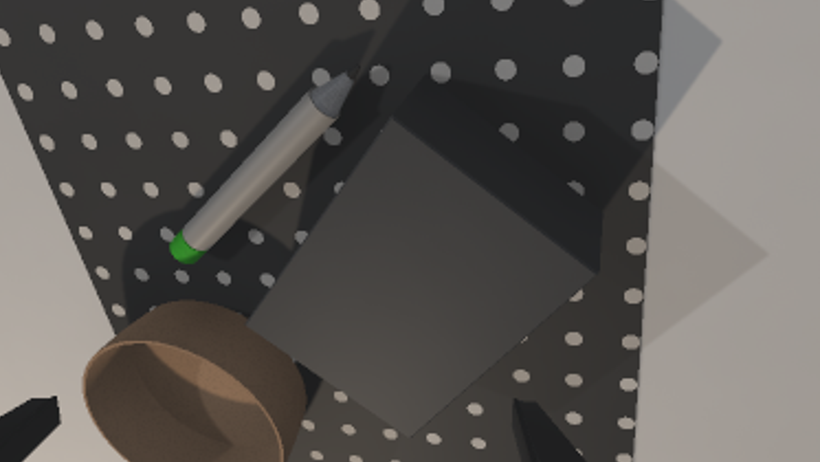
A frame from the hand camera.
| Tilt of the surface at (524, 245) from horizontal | 0° |
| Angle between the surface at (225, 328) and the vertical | 7° |
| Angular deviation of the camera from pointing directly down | 33° |
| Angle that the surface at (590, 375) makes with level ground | 0° |
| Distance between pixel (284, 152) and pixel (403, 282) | 0.076 m |
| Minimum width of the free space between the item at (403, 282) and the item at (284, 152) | 0.018 m |
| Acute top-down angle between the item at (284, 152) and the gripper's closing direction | 46° |
